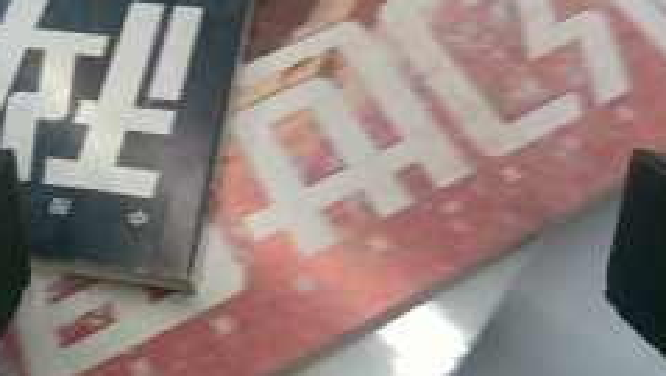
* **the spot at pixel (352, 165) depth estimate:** 11.0 centimeters
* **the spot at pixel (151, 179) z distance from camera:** 10.1 centimeters
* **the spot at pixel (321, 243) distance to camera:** 10.4 centimeters
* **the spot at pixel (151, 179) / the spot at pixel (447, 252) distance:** 5.1 centimeters
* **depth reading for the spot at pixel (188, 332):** 9.6 centimeters
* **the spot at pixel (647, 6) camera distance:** 13.0 centimeters
